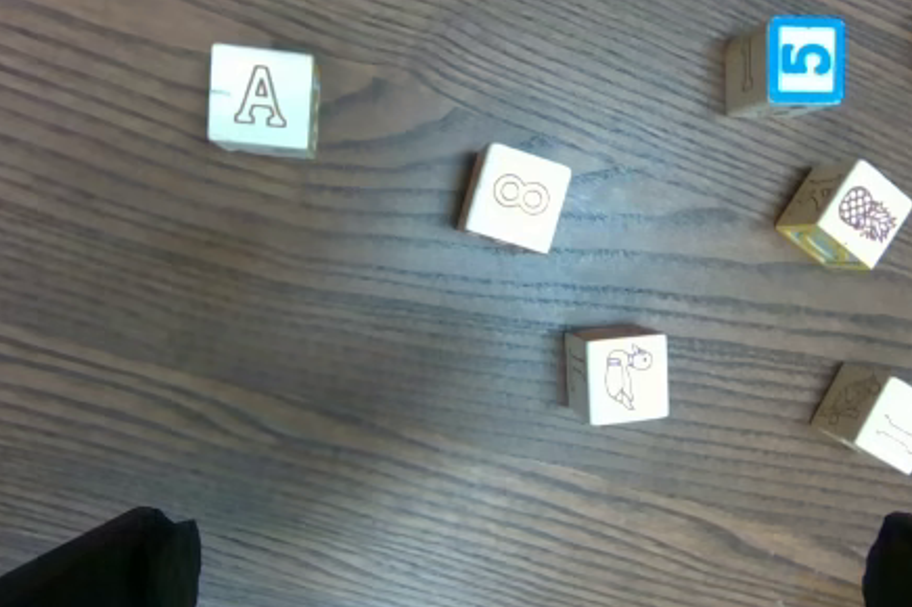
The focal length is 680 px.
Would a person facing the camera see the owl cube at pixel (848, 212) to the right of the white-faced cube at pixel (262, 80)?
no
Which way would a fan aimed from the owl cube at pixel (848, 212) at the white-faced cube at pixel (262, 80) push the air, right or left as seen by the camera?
left
